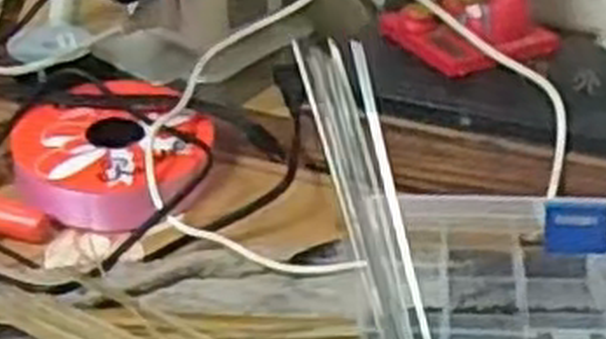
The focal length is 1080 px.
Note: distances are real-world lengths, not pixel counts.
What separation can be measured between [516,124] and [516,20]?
6.3 centimetres

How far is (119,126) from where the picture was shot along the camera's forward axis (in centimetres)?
56.4

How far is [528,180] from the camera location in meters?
0.523

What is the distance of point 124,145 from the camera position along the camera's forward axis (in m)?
0.556

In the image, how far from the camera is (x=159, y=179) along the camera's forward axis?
1.763 feet

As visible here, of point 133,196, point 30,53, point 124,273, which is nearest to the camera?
point 124,273

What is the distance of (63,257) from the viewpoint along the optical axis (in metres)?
0.530

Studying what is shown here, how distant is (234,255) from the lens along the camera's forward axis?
0.515 metres

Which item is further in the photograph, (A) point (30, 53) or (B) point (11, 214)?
(A) point (30, 53)

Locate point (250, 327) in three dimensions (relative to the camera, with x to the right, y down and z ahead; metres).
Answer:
(-0.022, 0.067, 0.462)

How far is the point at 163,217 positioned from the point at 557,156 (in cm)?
19.4

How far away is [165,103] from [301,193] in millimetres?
92

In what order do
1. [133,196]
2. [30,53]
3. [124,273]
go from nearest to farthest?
[124,273] < [133,196] < [30,53]

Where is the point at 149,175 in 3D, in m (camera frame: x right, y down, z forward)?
(-0.075, 0.003, 0.536)

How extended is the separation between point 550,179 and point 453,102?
65 mm

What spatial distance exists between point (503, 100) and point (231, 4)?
7.30 inches

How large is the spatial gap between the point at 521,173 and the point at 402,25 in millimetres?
110

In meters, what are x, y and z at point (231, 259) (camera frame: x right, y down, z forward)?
(-0.034, 0.042, 0.514)

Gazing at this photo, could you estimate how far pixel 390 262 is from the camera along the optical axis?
0.287 m

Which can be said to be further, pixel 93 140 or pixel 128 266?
pixel 93 140

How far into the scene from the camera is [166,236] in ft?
1.721

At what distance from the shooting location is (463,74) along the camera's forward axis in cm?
54.9
